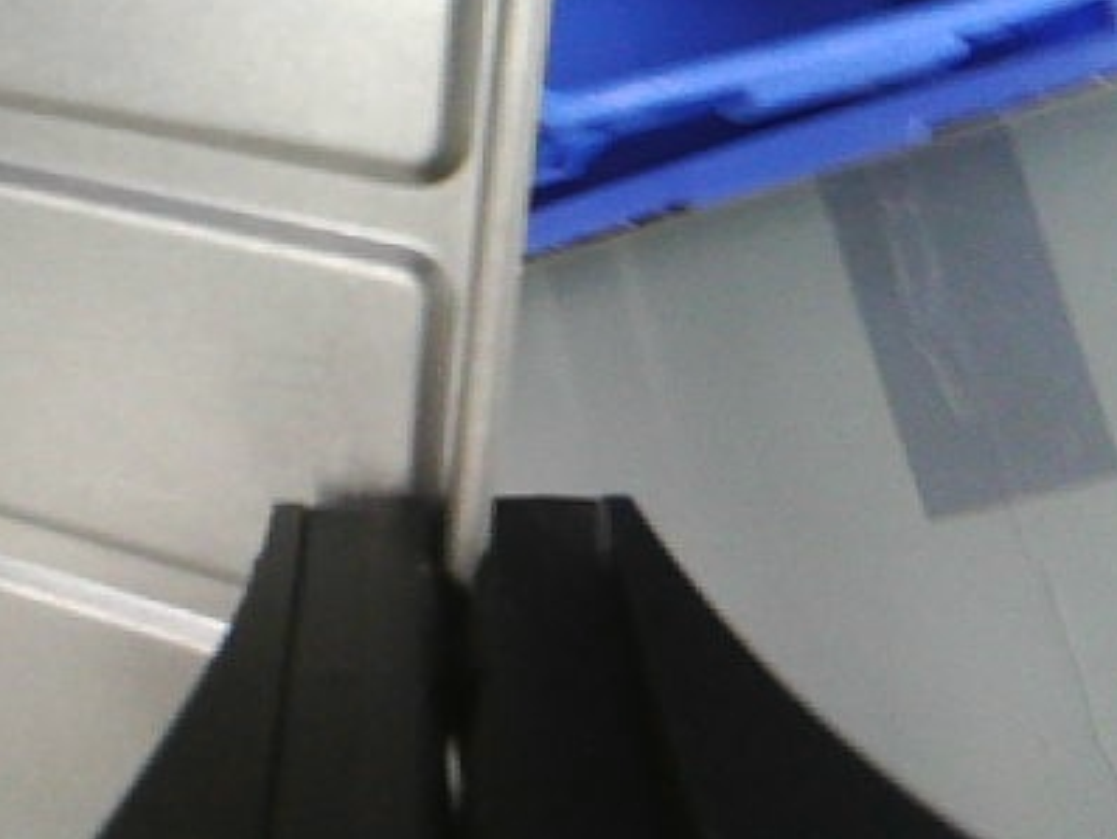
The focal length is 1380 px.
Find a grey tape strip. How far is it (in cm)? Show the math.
Location: (947, 251)
Edges: (877, 357), (1063, 295)
Size in the image = sqrt((1063 - 877)^2 + (357 - 295)^2) = 196 px
True size ≈ 13.3 cm
Depth = focal length * true size / size in the image = 1380 * 13.3 / 196 = 93.6 cm
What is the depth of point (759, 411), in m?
1.01
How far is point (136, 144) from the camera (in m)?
0.13
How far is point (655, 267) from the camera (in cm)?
102.5
